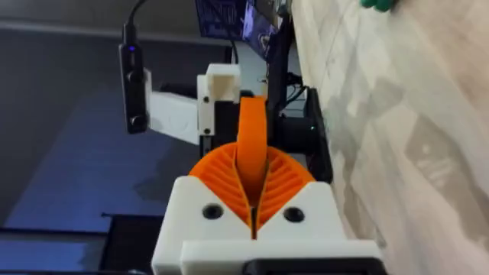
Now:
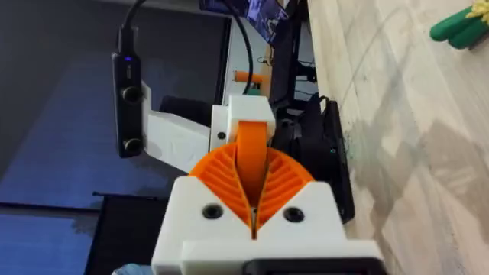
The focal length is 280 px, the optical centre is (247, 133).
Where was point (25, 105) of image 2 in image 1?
[38, 133]
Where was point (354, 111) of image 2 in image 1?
[328, 91]
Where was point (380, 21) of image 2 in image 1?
[341, 12]
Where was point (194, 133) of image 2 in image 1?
[186, 104]
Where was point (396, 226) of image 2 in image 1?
[359, 171]
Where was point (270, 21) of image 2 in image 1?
[262, 38]
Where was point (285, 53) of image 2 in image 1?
[277, 65]
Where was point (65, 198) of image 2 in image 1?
[74, 222]
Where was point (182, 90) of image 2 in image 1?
hidden
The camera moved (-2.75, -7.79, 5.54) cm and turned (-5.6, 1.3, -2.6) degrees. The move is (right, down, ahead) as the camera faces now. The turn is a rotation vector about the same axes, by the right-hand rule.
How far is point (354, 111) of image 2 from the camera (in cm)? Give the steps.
Same point in image 1: (328, 91)
Lens distortion: small
Without the rotation = (328, 91) rotated by (5.6, -1.3, 2.6) degrees = (325, 67)
Parallax in y = 67 - 111 = -44 px
Pixels from centre = 67 - 133 = -66 px
Depth = (focal length · move down - pixels from centre · move ahead) / parallax = (280 · (-7.79) - (-66) · 5.54) / (-44) = (-2181.2 - (-365.64)) / (-44) = -1815.56 / (-44) = 41.3 cm
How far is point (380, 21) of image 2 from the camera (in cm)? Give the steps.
Same point in image 1: (341, 12)
Lens distortion: small
Without the rotation = (341, 12) rotated by (5.6, -1.3, 2.6) degrees = (345, -16)
Parallax in y = -16 - 21 = -37 px
Pixels from centre = -16 - 133 = -149 px
Depth = (focal length · move down - pixels from centre · move ahead) / parallax = (280 · (-7.79) - (-149) · 5.54) / (-37) = (-2181.2 - (-825.46)) / (-37) = -1355.74 / (-37) = 36.6 cm
